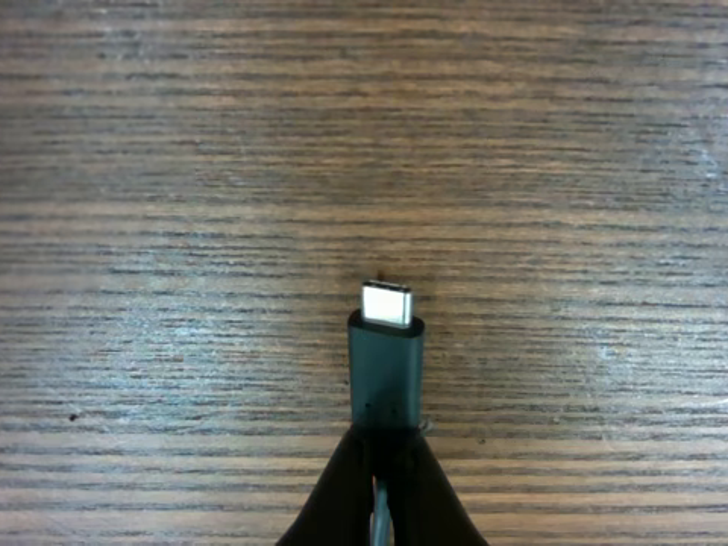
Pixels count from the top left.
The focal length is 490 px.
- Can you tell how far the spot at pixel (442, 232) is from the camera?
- I'd estimate 7.7 cm.
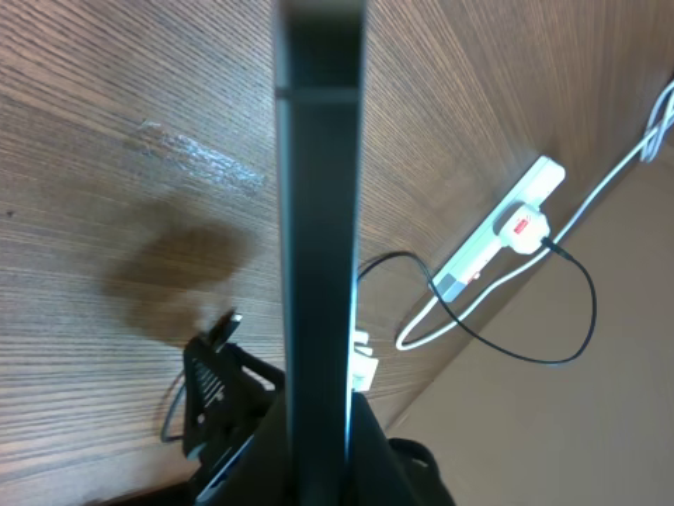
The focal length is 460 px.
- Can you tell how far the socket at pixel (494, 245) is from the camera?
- I'd estimate 55.0 cm.
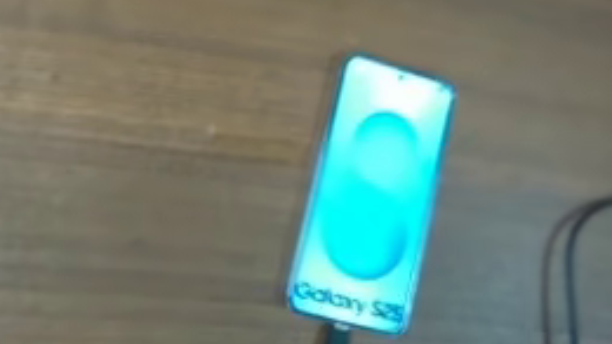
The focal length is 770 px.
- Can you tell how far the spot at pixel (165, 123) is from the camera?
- I'd estimate 39.8 cm.
